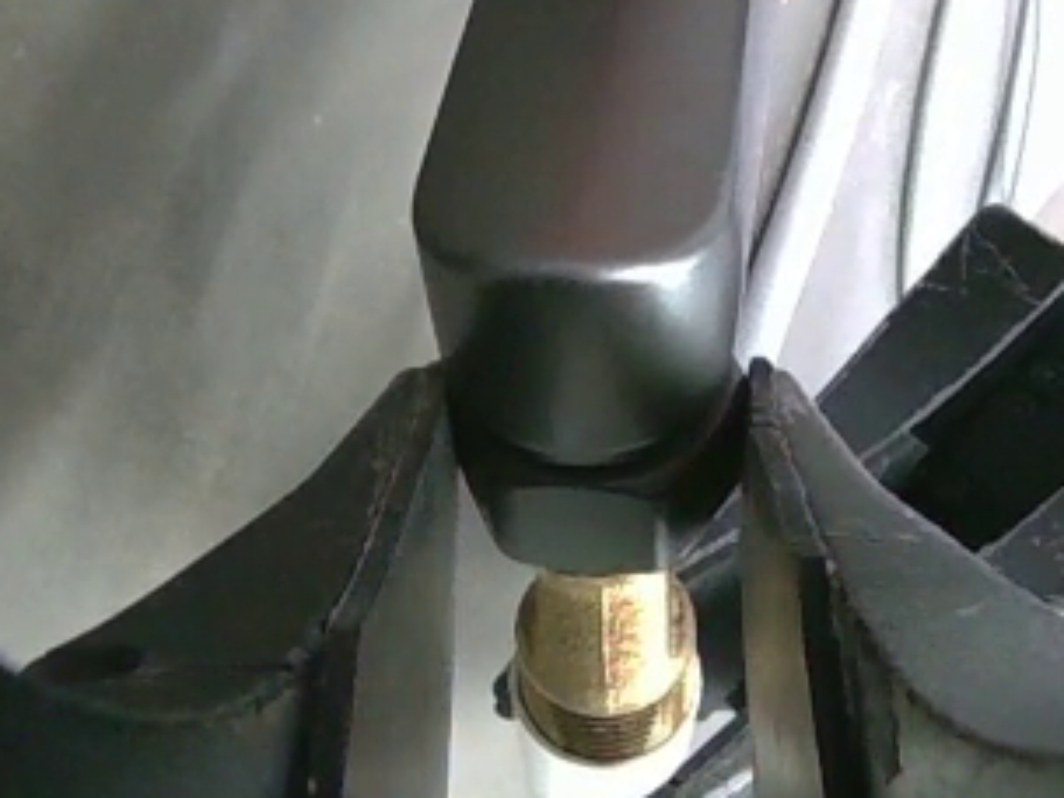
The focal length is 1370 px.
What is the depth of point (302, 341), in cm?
18.4
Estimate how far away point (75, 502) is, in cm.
14.9
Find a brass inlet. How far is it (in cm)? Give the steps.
Location: (603, 645)
Edges: (516, 668), (698, 668)
Size in the image = 698 − 516 = 182 px
True size ≈ 2.2 cm
Depth = focal length × true size ÷ size in the image = 1370 × 2.2 ÷ 182 = 16.6 cm
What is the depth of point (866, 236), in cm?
50.1
